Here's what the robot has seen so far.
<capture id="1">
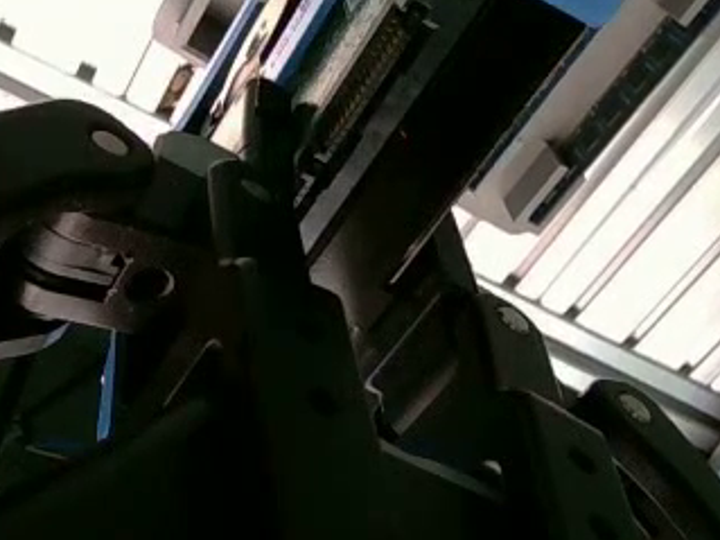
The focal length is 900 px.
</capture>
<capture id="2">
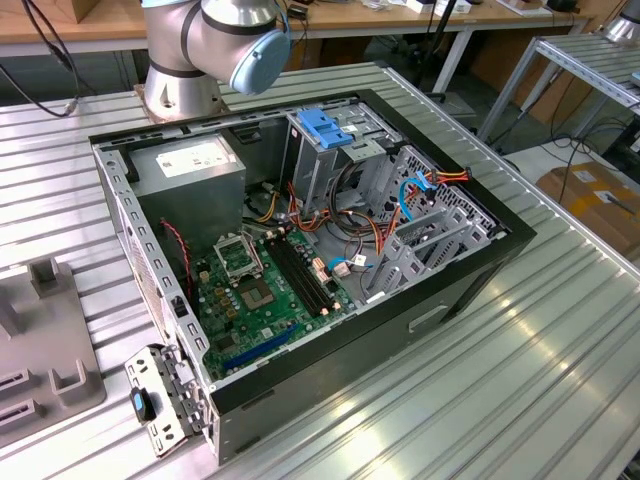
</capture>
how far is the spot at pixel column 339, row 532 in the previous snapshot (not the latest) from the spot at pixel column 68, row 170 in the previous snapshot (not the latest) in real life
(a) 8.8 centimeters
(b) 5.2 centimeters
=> b
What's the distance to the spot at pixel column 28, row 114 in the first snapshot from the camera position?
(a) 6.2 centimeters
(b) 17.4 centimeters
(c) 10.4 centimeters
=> c
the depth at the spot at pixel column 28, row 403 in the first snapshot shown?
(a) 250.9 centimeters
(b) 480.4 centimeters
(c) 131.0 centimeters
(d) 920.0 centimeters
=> c
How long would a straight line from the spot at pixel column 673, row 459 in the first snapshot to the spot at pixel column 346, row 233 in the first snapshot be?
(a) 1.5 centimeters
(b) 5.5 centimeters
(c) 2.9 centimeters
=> b
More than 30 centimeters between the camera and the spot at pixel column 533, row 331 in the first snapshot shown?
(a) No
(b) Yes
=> a
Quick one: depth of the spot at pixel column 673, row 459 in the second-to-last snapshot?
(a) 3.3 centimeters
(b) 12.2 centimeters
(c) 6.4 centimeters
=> b
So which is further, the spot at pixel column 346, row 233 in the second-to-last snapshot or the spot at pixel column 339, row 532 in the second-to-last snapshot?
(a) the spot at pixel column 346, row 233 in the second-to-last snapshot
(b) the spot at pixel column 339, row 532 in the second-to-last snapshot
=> a
